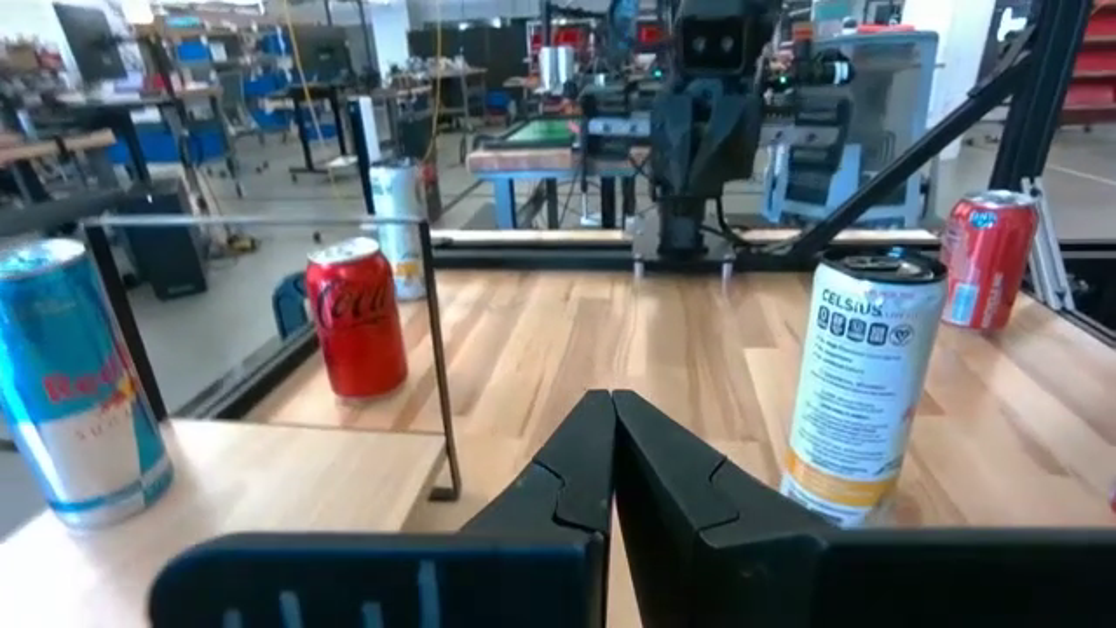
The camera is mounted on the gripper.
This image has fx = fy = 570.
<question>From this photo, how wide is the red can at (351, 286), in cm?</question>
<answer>6.2 cm.</answer>
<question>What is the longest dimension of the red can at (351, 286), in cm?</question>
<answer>12.5 cm.</answer>
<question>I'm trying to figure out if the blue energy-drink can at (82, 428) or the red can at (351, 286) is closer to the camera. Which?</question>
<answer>The blue energy-drink can.</answer>
